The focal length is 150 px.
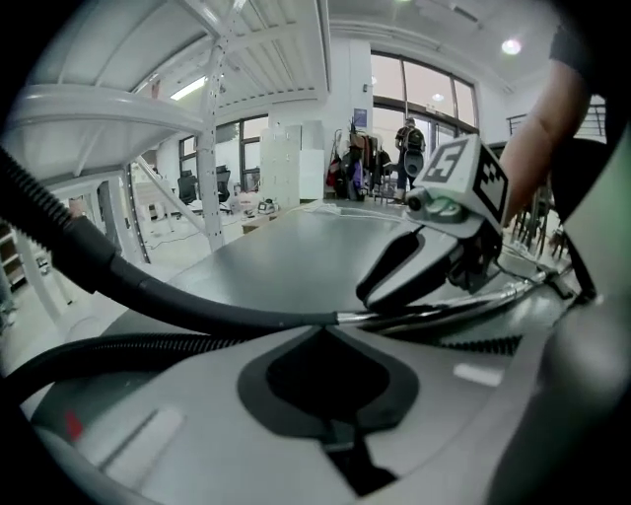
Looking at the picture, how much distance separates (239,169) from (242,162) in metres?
0.230

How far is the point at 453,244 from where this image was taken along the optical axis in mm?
99

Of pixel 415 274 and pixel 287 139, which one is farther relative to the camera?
pixel 287 139

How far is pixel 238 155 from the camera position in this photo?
12.131 feet

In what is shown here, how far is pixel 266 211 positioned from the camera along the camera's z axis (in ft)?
9.919

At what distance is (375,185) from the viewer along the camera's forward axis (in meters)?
3.322

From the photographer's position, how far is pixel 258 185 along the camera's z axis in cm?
393.9

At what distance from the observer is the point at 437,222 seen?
4.91 inches

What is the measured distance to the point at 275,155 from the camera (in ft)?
9.613

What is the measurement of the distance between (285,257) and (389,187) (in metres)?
3.561

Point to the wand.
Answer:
(435, 311)

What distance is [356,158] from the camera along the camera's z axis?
267.7 centimetres

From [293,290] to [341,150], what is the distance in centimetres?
330.9

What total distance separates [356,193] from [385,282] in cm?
317.2

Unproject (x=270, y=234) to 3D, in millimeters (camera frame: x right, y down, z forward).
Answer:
(-168, -63, 501)

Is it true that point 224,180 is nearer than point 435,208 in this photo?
No

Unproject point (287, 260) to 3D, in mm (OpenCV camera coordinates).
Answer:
(-71, 20, 329)

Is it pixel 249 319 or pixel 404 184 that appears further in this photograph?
pixel 404 184
